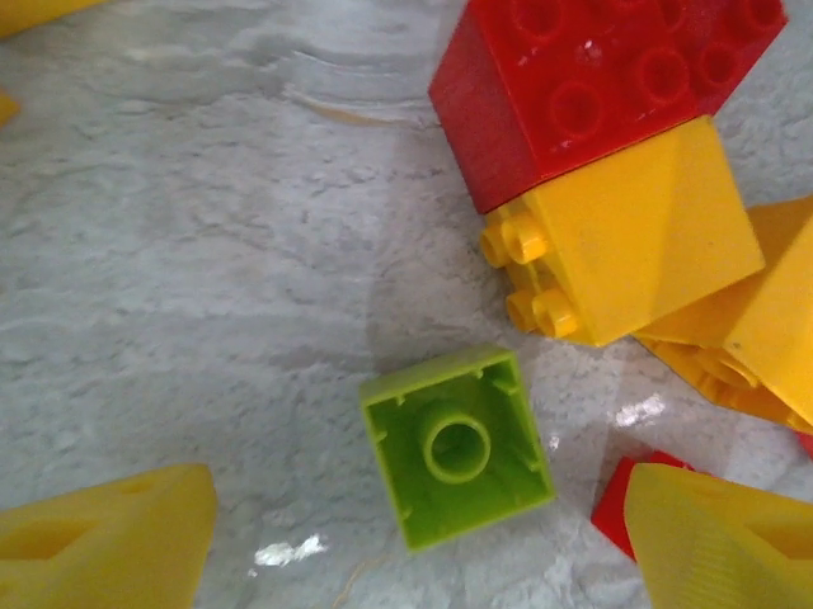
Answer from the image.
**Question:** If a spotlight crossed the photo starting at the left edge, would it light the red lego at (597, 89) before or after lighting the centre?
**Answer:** after

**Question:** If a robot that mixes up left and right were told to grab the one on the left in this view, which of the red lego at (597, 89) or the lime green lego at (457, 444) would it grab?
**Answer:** the red lego

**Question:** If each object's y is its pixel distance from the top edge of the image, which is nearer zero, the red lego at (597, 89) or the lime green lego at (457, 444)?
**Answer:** the red lego

